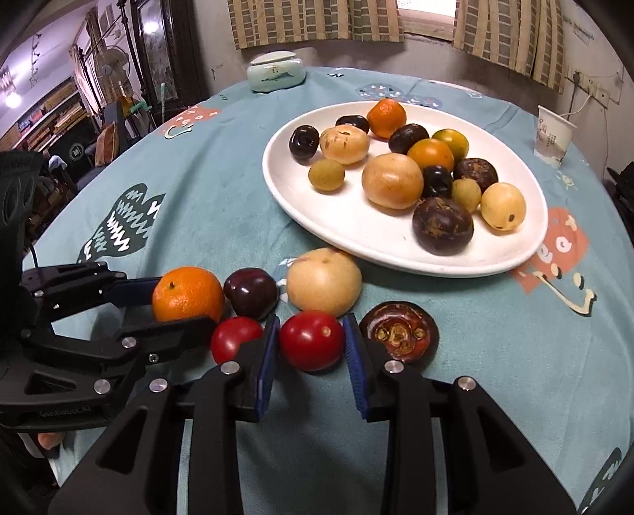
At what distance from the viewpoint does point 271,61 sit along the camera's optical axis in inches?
15.59

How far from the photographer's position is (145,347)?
0.274 feet

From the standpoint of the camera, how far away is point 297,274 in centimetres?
12.9

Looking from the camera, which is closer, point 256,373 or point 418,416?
point 418,416

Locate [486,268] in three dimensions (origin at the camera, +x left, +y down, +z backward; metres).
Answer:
(-0.089, 0.006, -0.106)

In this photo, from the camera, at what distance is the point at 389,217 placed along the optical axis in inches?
6.76

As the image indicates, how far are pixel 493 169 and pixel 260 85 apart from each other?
1.610 ft

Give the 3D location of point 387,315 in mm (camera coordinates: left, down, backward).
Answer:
(-34, 28, -113)

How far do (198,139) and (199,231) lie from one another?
21.7 centimetres

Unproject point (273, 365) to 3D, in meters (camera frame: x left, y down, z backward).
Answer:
(0.017, 0.044, -0.092)

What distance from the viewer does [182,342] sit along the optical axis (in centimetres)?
10.0

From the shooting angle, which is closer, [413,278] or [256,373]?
[256,373]

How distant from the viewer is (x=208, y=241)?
0.18 meters

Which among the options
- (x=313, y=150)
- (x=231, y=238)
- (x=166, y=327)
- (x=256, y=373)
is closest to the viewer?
(x=256, y=373)

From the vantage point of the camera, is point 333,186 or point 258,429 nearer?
point 258,429

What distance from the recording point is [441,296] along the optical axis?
13.0 cm

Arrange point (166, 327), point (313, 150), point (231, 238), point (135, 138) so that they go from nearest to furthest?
1. point (166, 327)
2. point (231, 238)
3. point (313, 150)
4. point (135, 138)

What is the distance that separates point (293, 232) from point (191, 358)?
109mm

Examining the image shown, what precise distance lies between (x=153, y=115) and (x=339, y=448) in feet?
6.88

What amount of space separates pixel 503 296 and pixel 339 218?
126 mm

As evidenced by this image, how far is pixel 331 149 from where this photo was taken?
0.640 ft

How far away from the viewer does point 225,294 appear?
0.14 metres

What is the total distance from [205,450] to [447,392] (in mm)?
77
